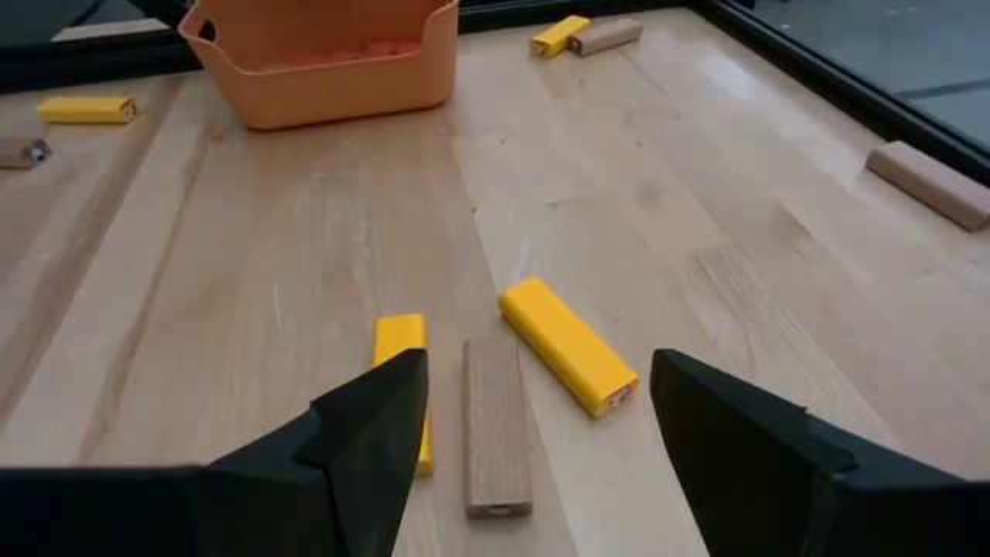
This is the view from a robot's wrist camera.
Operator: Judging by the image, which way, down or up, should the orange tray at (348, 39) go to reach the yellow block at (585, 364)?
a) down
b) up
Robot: a
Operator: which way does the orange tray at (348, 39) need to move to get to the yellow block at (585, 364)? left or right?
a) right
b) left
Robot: a
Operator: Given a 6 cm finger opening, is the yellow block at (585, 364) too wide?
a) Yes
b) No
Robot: b
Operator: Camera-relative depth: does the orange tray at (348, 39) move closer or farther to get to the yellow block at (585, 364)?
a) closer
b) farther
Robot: a
